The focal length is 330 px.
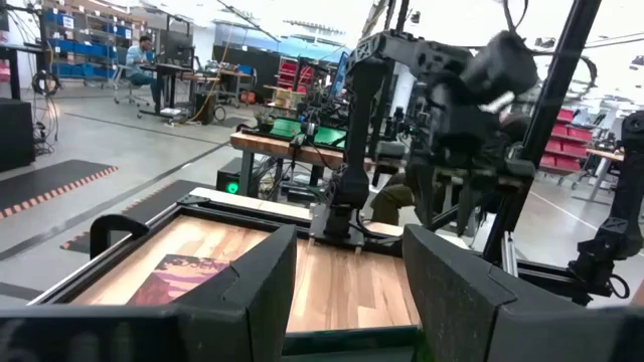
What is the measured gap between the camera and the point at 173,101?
17.753ft

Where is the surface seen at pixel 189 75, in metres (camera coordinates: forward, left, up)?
(5.285, 2.193, 1.757)

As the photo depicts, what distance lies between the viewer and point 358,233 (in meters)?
0.770

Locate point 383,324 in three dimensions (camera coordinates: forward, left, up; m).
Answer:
(0.524, -0.096, -0.227)

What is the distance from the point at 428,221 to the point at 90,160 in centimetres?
381.8

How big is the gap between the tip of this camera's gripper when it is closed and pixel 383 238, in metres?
0.685

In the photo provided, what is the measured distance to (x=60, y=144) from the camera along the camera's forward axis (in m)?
3.546

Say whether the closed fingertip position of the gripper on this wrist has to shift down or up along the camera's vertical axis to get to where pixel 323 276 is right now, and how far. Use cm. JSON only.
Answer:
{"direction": "down", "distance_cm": 15.7}

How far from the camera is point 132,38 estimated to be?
204.92 inches

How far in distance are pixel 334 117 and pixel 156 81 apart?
4418mm

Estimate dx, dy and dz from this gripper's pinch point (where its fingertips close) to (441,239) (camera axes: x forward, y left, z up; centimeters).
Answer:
(-1.6, -2.4, 0.3)

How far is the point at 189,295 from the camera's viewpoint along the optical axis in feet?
0.199

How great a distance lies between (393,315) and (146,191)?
282.8 cm

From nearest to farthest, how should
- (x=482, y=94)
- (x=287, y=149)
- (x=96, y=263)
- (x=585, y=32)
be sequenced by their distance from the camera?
(x=482, y=94), (x=96, y=263), (x=585, y=32), (x=287, y=149)

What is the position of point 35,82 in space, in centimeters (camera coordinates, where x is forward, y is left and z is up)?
(349.0, 312.4, 109.1)

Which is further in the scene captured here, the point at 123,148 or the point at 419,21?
the point at 419,21

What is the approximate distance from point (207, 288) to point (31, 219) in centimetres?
276.8

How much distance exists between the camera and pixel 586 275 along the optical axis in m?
0.746

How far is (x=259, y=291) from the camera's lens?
0.063 metres

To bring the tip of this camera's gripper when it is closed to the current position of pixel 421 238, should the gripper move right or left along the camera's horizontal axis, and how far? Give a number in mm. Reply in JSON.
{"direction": "right", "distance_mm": 18}

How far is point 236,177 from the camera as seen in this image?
7.272ft

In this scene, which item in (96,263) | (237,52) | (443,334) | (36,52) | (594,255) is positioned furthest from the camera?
(237,52)

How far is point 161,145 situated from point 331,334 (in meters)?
4.309

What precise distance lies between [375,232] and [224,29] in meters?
5.462

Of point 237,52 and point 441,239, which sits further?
point 237,52

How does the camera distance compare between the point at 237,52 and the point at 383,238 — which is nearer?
the point at 383,238

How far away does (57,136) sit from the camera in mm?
3729
